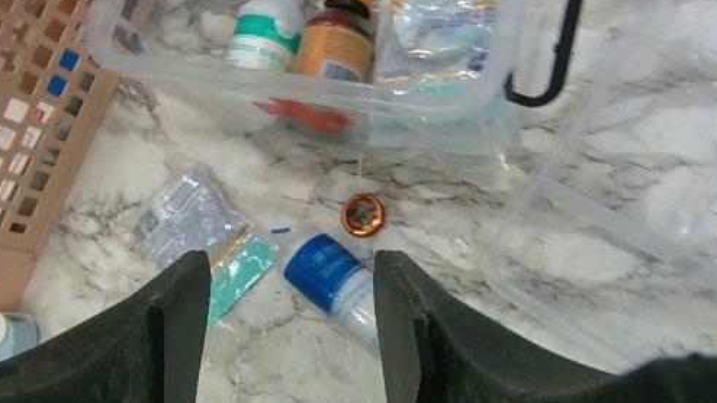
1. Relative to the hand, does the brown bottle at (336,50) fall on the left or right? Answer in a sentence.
To center on the brown bottle at (336,50), the arm must translate right.
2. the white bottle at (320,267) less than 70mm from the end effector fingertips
No.
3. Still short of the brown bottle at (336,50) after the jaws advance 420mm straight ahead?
No.
